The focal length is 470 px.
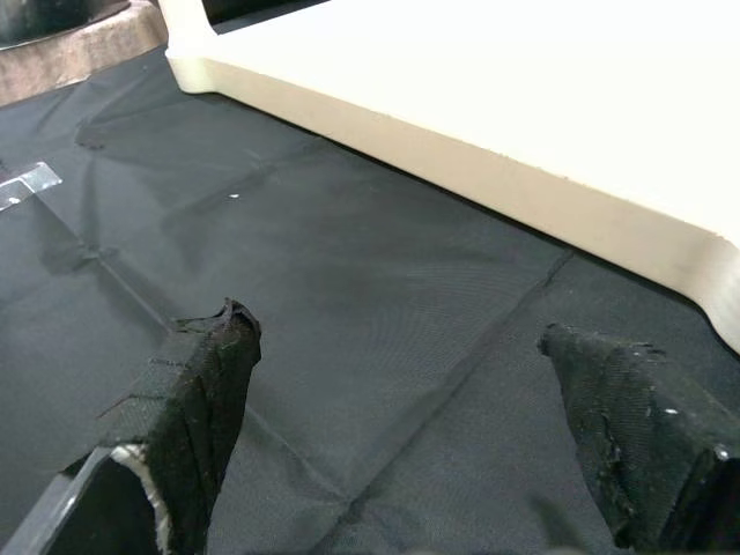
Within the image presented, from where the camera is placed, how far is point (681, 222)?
0.174 m

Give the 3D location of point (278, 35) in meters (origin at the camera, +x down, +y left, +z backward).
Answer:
(-0.222, 0.090, -0.424)

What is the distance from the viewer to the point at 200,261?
260 mm

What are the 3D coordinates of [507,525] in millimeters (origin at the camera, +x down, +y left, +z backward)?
(71, -38, -143)

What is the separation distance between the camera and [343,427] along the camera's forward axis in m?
0.175

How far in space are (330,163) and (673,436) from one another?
281 millimetres

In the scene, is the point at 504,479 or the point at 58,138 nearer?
the point at 504,479

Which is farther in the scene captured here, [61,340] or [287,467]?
[61,340]

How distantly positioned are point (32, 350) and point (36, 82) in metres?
0.655

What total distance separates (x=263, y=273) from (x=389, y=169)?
10.8cm

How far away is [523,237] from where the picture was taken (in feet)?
0.775

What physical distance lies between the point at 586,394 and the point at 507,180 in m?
0.156

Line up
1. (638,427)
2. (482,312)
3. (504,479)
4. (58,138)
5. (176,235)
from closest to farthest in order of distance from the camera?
(638,427) < (504,479) < (482,312) < (176,235) < (58,138)

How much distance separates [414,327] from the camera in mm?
205

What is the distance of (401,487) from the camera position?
0.157 metres

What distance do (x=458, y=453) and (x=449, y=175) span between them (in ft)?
0.483

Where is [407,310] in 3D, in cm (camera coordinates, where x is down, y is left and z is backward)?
(1.2, -1.3, -21.3)

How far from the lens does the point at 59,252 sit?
0.282 metres

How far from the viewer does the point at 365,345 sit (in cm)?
20.2

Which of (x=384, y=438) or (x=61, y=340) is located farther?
(x=61, y=340)

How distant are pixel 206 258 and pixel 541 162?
178 mm

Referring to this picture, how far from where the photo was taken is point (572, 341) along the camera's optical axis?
9.6 cm

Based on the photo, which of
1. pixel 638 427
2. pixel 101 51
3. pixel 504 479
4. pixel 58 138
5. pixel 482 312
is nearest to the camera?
pixel 638 427
